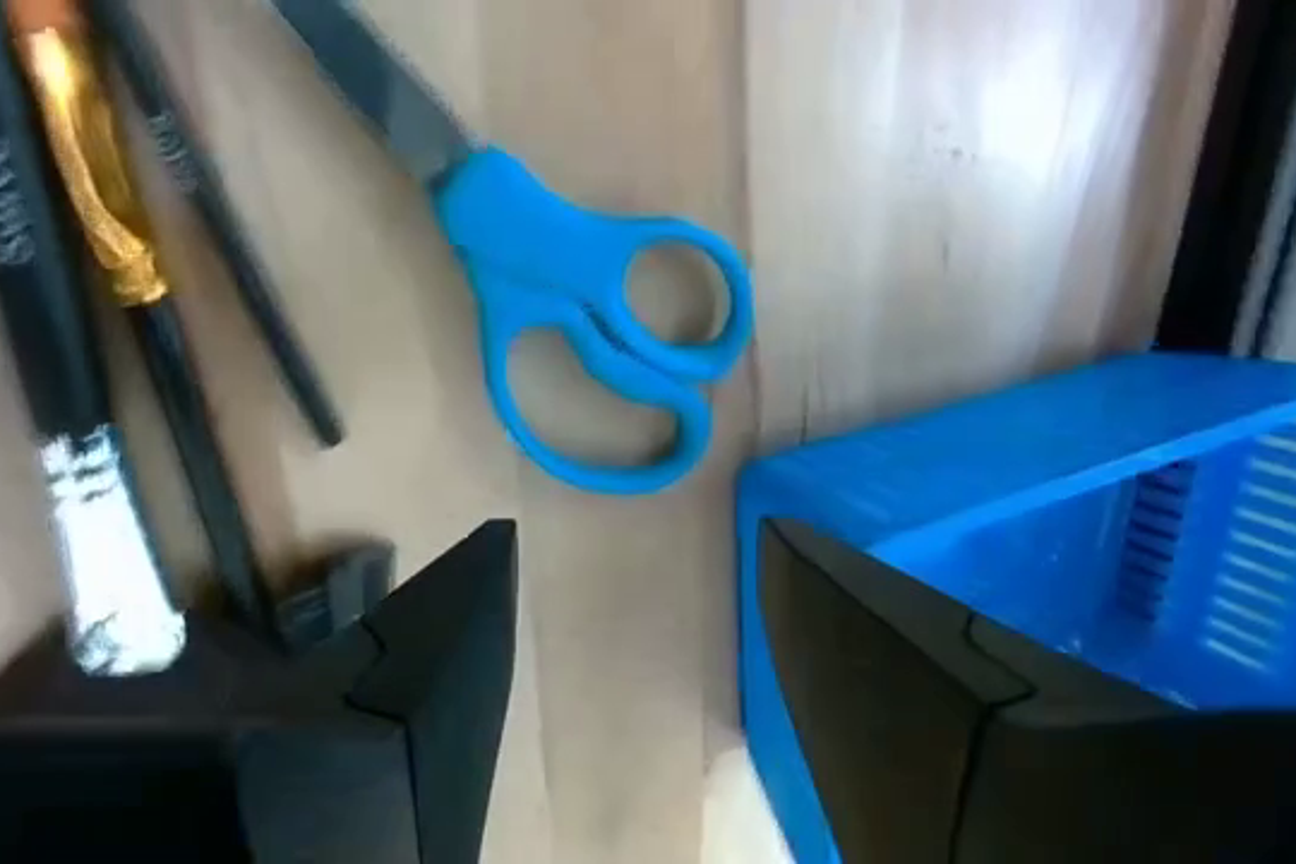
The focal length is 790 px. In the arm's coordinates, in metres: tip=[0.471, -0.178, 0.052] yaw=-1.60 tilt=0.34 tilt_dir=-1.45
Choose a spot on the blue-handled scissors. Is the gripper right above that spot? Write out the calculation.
Blue-handled scissors: at (543, 250)
Spot straight below the gripper: (547, 447)
Error right in the image ≈ -0.001 m
Error up in the image ≈ 0.038 m
Image right, in the arm's axes = (cos(yaw), sin(yaw)) = (cos(-1.60), sin(-1.60)) = (-0.029, -1.000)
Image up, in the arm's axes = (-sin(yaw), cos(yaw)) = (1.000, -0.029)
Move = error right × image right + error up × image up = -0.001 × (-0.029, -1.000) + 0.038 × (1.000, -0.029) = (0.038, 0.000) m
Goal = tip + move = (0.471, -0.178) + (0.038, 0.000) = (0.509, -0.178) m
Length of the move = √(0.038² + 0.000²) = 0.038 m
Lined up (within 0.02 m)? 0.038 ≥ 0.02, so no
